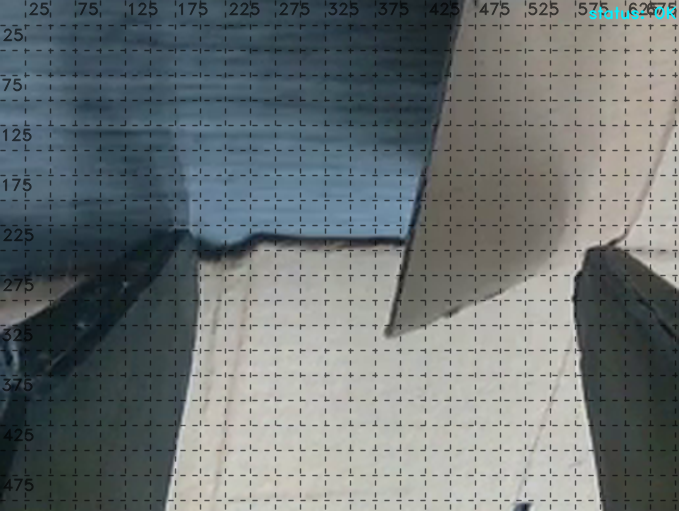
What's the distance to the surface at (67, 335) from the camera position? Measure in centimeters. 10.6 cm
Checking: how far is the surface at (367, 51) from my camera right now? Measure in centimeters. 14.6 cm
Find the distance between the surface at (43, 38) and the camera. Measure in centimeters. 13.5 cm
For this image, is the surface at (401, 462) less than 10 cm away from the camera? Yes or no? No
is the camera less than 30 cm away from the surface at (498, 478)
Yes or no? Yes
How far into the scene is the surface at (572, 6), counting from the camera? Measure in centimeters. 14.0 cm
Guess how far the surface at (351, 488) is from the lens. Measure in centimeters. 19.8 cm
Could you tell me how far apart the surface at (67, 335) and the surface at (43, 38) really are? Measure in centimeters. 4.8 cm
